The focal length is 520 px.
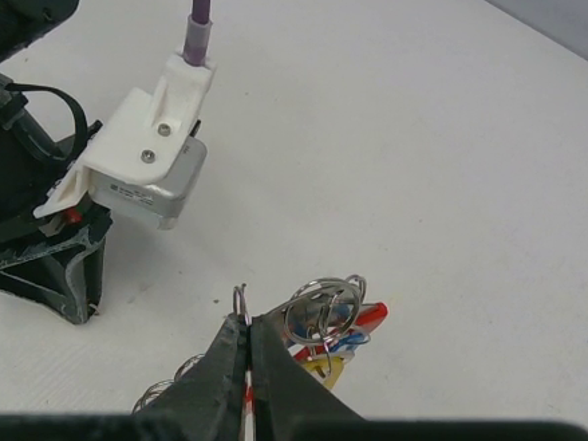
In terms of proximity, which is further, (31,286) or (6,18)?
(31,286)

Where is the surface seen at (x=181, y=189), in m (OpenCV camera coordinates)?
(-0.049, -0.013, 0.226)

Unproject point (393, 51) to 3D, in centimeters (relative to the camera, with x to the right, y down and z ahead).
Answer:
(9.8, -16.8, 54.6)

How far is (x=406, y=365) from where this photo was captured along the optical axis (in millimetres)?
361

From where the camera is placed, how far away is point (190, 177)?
23.0 cm

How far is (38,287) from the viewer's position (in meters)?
0.31

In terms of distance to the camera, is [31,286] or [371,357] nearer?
[31,286]

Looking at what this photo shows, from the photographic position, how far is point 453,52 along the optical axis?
1.821 ft

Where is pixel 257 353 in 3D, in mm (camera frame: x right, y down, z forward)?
(-8, 28, 109)

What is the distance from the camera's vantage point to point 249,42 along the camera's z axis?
53.0 cm

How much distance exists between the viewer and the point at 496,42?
1.876 ft

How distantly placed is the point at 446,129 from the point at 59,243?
14.22 inches

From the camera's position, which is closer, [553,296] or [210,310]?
[210,310]

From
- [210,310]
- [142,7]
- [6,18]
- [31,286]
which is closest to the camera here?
[6,18]

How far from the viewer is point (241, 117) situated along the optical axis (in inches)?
18.58

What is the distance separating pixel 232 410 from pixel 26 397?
29.7cm

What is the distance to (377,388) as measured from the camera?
0.35 meters

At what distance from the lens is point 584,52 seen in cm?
58.7

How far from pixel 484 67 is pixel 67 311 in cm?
45.5

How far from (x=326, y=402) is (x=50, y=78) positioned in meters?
0.48

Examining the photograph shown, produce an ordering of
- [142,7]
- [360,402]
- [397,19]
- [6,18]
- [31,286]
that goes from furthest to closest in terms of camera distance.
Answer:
[397,19] > [142,7] > [360,402] > [31,286] > [6,18]

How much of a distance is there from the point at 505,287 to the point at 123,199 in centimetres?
30.2

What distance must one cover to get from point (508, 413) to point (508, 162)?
22.6 cm
